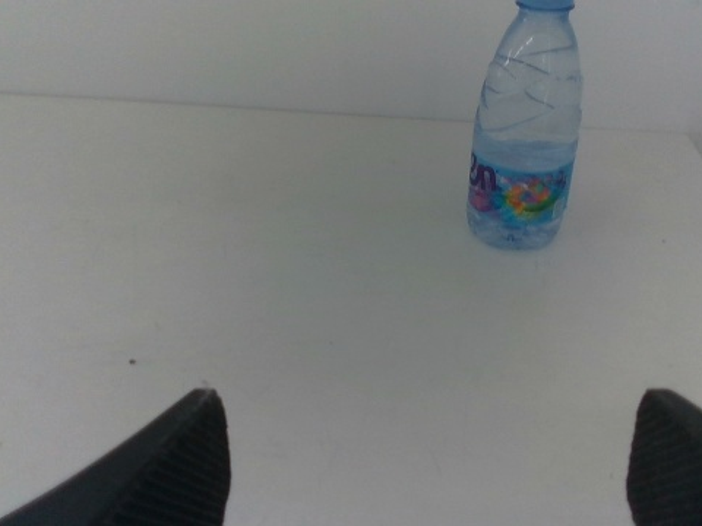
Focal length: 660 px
farther of the spot at (655,433) and the spot at (68,25)	the spot at (68,25)
the spot at (530,254) range from camera	435 mm
the spot at (214,43) camera distance	607 mm
camera-to-spot at (565,336) distance	371 mm
measured depth of the spot at (404,206)	485 mm
the spot at (284,355) camera range	360 mm
the spot at (530,254) to the spot at (565,336) straight line	80 mm
straight-line distance the spot at (284,355) to the spot at (404,206)	172 mm
